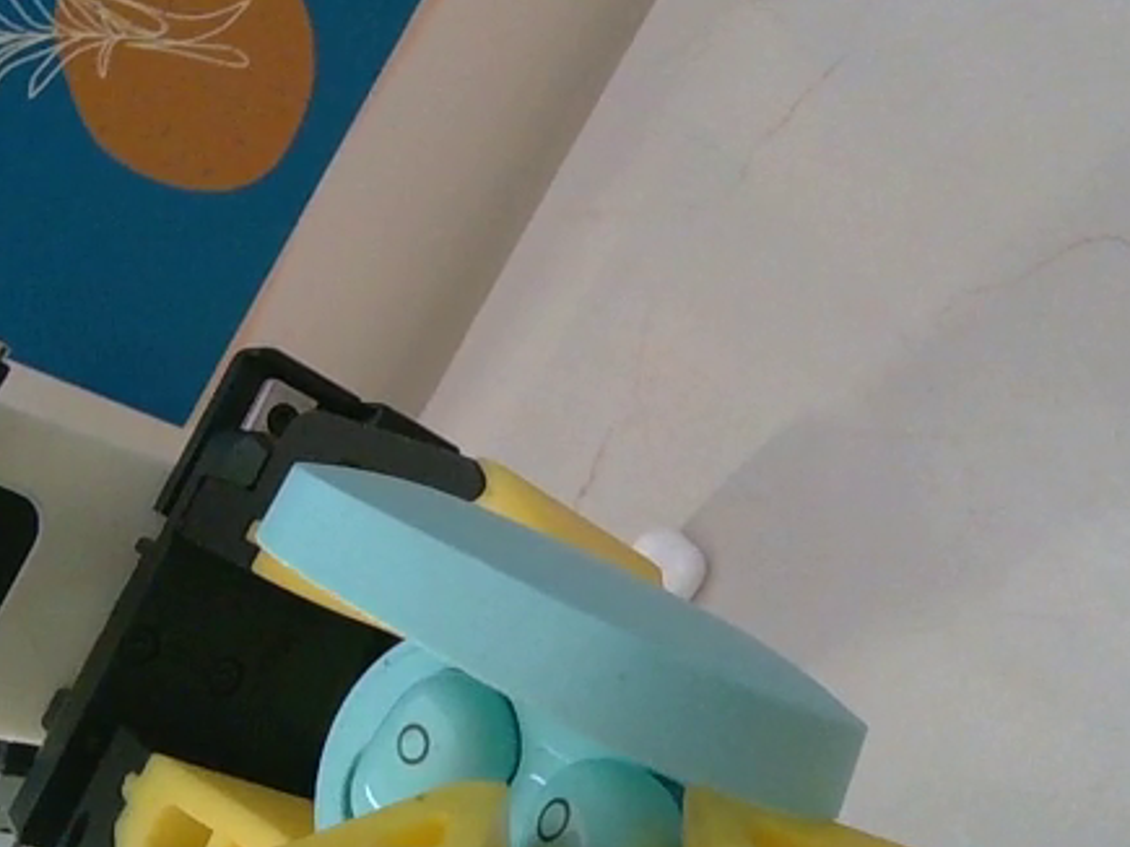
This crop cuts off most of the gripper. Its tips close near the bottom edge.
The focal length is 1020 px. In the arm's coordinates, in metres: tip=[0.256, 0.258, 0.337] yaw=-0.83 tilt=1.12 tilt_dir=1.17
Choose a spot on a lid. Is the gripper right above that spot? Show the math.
Lid: at (565, 648)
Where the gripper would land: (599, 831)
Error right in the image ≈ 0.012 m (as if seen from straight overhead; perspective puts the point's pixel left of the landing spot)
Error up in the image ≈ 0.010 m
Image right, in the arm's axes = (cos(yaw), sin(yaw)) = (cos(-0.83), sin(-0.83)) = (0.675, -0.738)
Image up, in the arm's axes = (-sin(yaw), cos(yaw)) = (0.738, 0.675)
Move = error right × image right + error up × image up = 0.012 × (0.675, -0.738) + 0.010 × (0.738, 0.675) = (0.015, -0.002) m
New position = tip + move = (0.256, 0.258) + (0.015, -0.002) = (0.271, 0.256) m
Length of the move = √(0.015² + (-0.002)²) = 0.015 m
Lined up (within 0.02 m)? 0.015 < 0.02, so yes
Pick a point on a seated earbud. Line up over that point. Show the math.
Seated earbud: at (422, 752)
Where the gripper would land: (599, 831)
Error right in the image ≈ -0.019 m
Error up in the image ≈ 0.009 m
Image right, in the arm's axes = (cos(yaw), sin(yaw)) = (cos(-0.83), sin(-0.83)) = (0.675, -0.738)
Image up, in the arm's axes = (-sin(yaw), cos(yaw)) = (0.738, 0.675)
Move = error right × image right + error up × image up = -0.019 × (0.675, -0.738) + 0.009 × (0.738, 0.675) = (-0.006, 0.020) m
New position = tip + move = (0.256, 0.258) + (-0.006, 0.020) = (0.250, 0.278) m
Length of the move = √((-0.006)² + 0.020²) = 0.021 m
Lined up before moving (within 0.02 m)? 0.021 ≥ 0.02, so no
